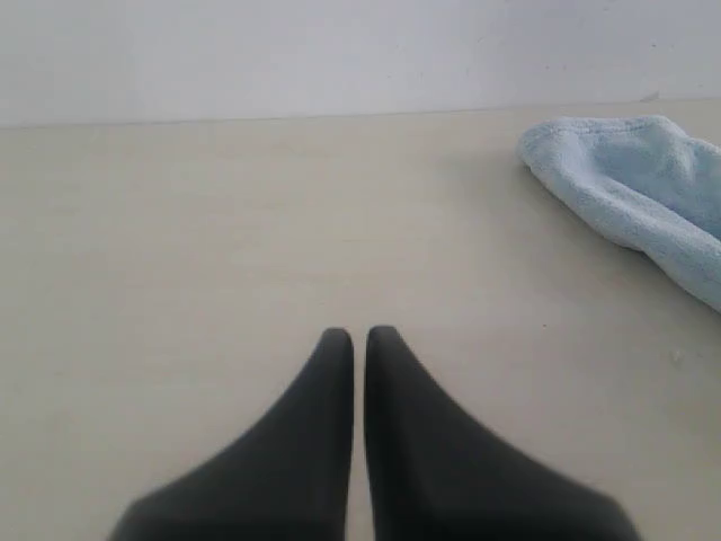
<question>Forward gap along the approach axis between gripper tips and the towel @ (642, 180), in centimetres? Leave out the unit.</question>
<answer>34.2</answer>
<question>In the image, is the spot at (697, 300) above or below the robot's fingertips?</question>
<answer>above</answer>
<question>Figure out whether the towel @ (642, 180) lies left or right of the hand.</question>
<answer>right</answer>
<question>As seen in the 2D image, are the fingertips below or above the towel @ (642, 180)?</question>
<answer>below</answer>
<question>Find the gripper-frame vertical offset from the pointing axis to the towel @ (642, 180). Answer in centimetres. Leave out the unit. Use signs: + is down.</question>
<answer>3.8</answer>
